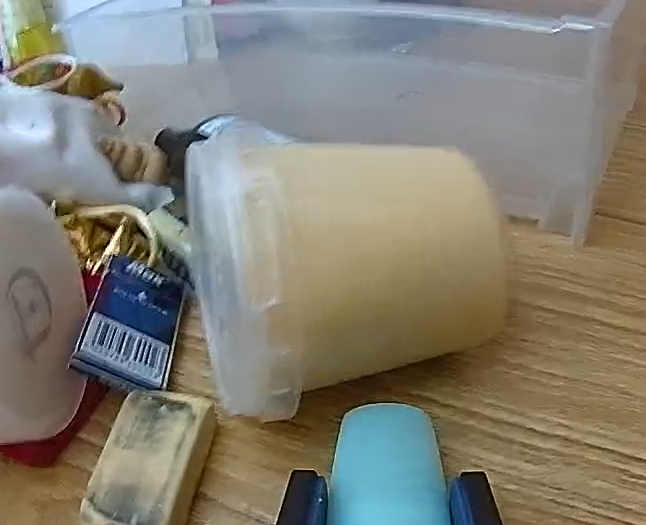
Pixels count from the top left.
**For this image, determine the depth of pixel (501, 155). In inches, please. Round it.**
approx. 8 inches

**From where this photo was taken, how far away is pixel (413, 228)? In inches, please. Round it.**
approx. 5 inches

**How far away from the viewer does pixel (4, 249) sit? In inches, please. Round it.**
approx. 5 inches

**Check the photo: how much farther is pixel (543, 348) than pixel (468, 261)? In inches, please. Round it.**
approx. 1 inch

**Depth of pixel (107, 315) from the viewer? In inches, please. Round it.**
approx. 7 inches

